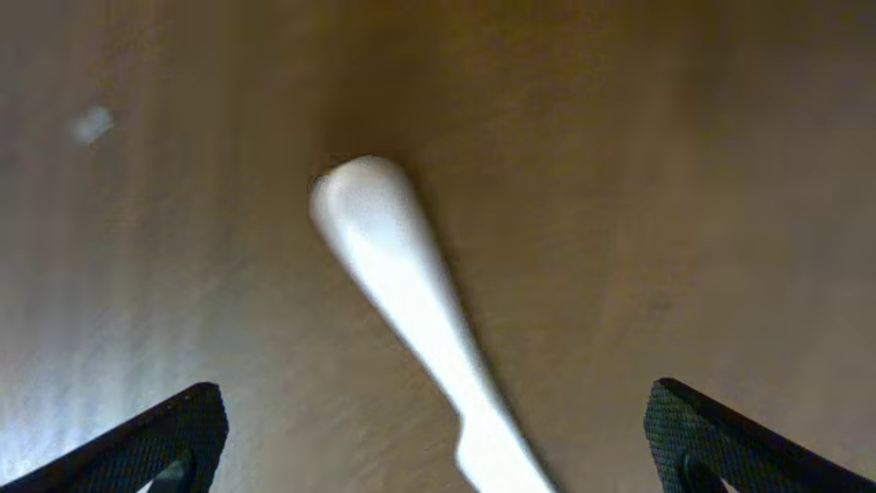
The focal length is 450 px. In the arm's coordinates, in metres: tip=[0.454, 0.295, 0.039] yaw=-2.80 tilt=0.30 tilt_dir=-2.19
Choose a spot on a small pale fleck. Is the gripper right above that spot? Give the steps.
Small pale fleck: at (92, 125)
Where the gripper would land: (400, 316)
Error right in the picture ~ -0.074 m
Error up in the picture ~ 0.057 m
Picture right, in the arm's axes = (cos(yaw), sin(yaw)) = (cos(-2.80), sin(-2.80)) = (-0.942, -0.335)
Picture up, in the arm's axes = (-sin(yaw), cos(yaw)) = (0.335, -0.942)
Move = error right * picture right + error up * picture up = -0.074 * (-0.942, -0.335) + 0.057 * (0.335, -0.942) = (0.089, -0.029) m
Goal = tip + move = (0.454, 0.295) + (0.089, -0.029) = (0.543, 0.266) m
Length of the move = sqrt(0.089**2 + (-0.029)**2) = 0.094 m
Lined up (within 0.02 m)? 0.094 >= 0.02, so no
